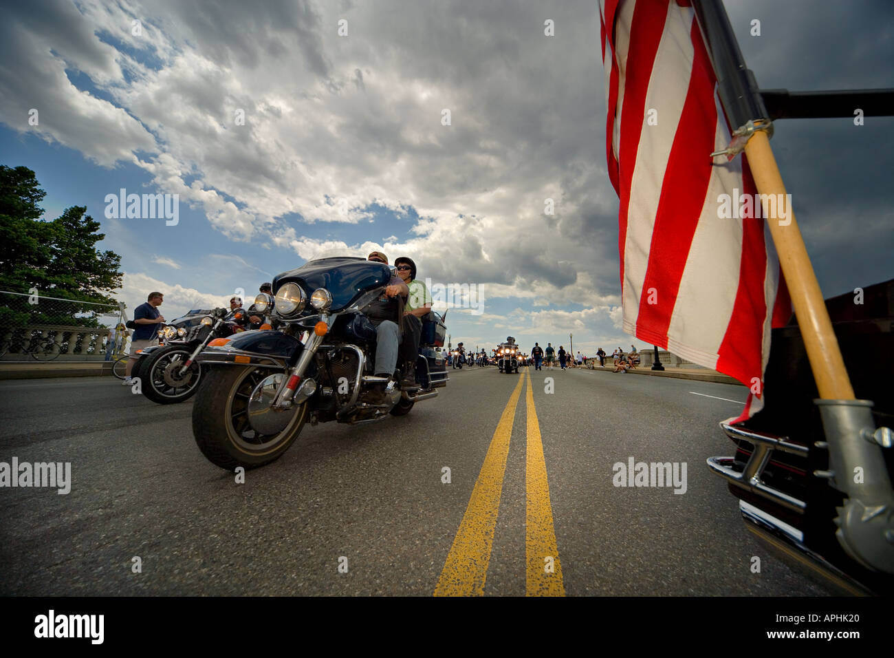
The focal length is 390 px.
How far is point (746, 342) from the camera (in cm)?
99.0
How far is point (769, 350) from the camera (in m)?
1.005
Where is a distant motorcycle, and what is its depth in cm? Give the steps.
Location: (181, 354)
Edge pixels: (142, 393), (241, 309)
Apparent size = √((241 - 142)² + (393 - 309)²) = 130 px
Actual size ≈ 113.7 cm
Depth = focal length · actual size / apparent size = 390 · 113.7 / 130 = 341.1 cm
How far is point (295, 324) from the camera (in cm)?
194.6
